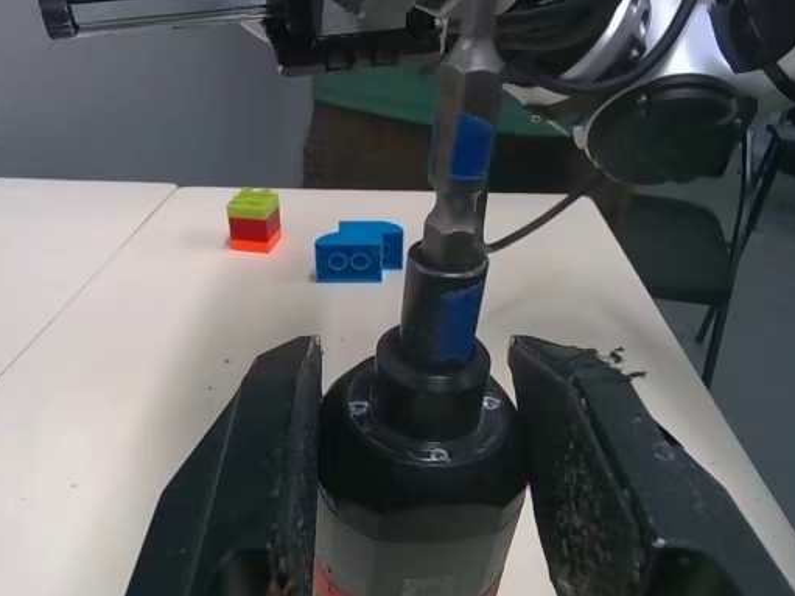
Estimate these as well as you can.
If the gripper is at the image centre, which way, left or right, must it move in the image to reach the green brick at pixel (x=252, y=204)? Answer: Left
Would the green brick at pixel (x=252, y=204) survive a crop that discards the right half of the image? Answer: Yes
